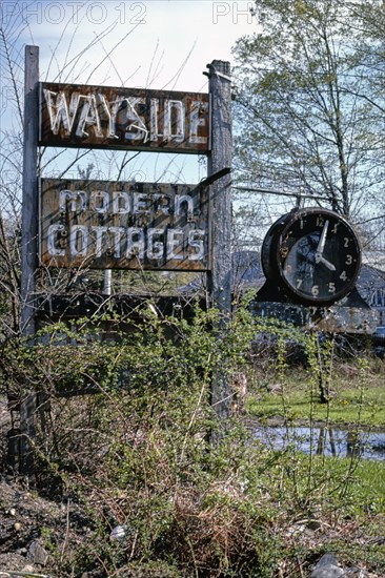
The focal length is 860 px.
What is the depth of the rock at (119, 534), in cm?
525.4
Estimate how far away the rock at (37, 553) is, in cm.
541.0
